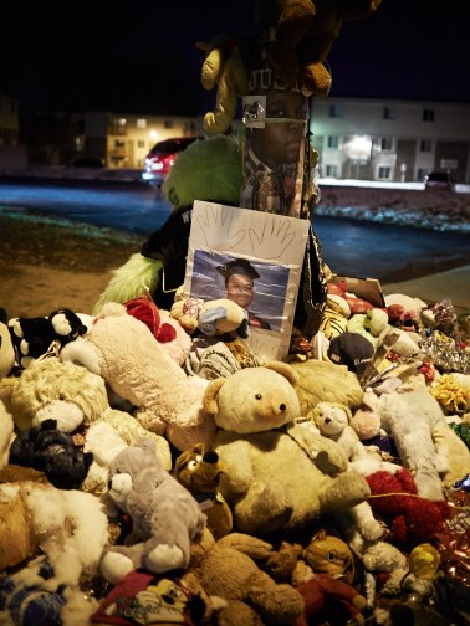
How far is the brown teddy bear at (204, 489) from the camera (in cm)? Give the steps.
Endpoints: (181, 453), (231, 531)
Actual size ≈ 36.6 cm
Size in pixels = √((231 − 181)² + (531 − 453)²) = 93 px
Focal length ≈ 570 px
Distance = focal length × actual size / size in pixels = 570 × 36.6 / 93 = 224.3 cm
